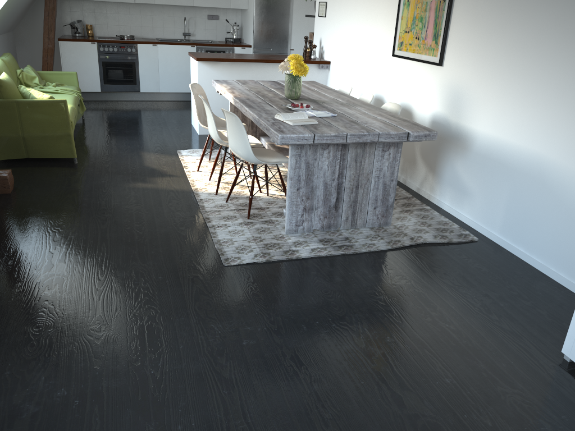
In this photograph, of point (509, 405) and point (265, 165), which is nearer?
point (509, 405)

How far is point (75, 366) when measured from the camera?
2.17m

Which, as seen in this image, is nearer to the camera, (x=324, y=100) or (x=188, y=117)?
(x=324, y=100)

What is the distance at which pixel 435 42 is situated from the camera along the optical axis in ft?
13.6

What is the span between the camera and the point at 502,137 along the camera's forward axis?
11.5ft

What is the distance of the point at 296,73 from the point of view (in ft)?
13.4

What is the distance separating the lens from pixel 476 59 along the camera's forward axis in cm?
371

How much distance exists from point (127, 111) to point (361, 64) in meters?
3.56

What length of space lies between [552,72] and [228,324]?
2466mm

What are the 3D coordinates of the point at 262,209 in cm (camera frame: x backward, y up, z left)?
(-396, 5, 20)

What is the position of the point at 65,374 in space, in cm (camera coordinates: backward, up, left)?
(-212, -68, 95)

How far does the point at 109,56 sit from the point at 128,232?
5.08 meters

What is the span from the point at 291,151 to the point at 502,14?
1.74 m

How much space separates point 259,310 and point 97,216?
1.69 m

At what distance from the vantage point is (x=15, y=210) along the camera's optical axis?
12.1 feet

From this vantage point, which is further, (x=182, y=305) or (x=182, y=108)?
(x=182, y=108)

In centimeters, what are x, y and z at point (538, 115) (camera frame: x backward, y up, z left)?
(-320, 64, -161)

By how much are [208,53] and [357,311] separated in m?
4.67

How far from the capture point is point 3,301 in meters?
2.60

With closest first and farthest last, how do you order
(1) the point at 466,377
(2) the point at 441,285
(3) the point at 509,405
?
(3) the point at 509,405, (1) the point at 466,377, (2) the point at 441,285

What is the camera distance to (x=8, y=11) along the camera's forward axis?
6.05 metres

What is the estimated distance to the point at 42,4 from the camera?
7.71 meters

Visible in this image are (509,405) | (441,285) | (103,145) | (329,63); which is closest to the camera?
(509,405)
